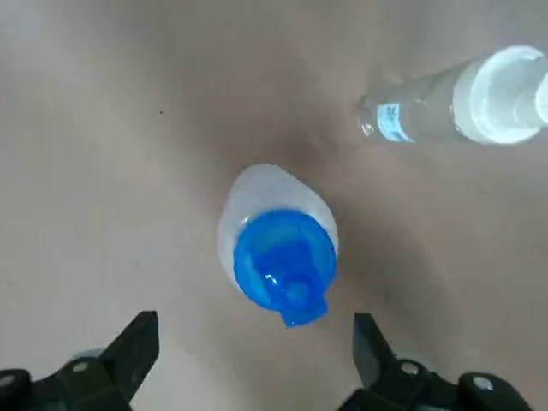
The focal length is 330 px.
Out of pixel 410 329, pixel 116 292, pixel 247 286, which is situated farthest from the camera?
pixel 410 329

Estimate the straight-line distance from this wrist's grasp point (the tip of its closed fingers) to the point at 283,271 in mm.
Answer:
36

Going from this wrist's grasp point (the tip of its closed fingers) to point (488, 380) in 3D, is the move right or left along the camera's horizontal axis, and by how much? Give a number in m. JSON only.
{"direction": "right", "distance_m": 0.066}

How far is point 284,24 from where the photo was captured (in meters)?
0.39

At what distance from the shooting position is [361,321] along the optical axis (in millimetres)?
130

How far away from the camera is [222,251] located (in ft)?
0.81

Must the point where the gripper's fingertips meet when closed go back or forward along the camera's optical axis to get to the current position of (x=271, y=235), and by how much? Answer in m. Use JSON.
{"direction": "forward", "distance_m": 0.036}

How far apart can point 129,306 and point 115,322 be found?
0.101 ft

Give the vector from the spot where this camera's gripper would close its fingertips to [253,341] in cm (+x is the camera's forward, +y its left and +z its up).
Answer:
(32.1, 2.4, -13.8)

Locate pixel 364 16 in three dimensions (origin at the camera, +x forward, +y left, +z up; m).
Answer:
(0.398, -0.107, 0.234)

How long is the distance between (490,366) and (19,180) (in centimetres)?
72.5

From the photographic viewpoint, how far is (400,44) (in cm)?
40.9

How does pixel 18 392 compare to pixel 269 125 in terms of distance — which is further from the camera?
pixel 269 125

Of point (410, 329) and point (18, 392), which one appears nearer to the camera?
point (18, 392)

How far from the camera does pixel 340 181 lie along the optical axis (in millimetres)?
439

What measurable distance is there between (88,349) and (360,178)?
440 mm

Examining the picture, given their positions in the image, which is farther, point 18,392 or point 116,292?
point 116,292

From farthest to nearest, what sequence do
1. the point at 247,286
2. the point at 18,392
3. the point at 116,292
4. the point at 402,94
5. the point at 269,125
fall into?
the point at 116,292 > the point at 269,125 > the point at 402,94 > the point at 247,286 > the point at 18,392

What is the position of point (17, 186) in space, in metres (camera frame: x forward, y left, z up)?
(0.403, 0.316, 0.029)

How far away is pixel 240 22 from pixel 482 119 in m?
0.30

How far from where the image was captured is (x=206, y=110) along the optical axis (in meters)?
0.41

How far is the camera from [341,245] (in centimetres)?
45.9

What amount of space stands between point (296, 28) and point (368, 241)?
28.8 centimetres

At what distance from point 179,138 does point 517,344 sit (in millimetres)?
595

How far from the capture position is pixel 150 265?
0.44 metres

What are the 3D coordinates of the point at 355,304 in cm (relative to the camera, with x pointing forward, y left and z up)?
(48.0, -11.6, -13.6)

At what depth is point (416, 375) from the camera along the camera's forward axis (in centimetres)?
9.2
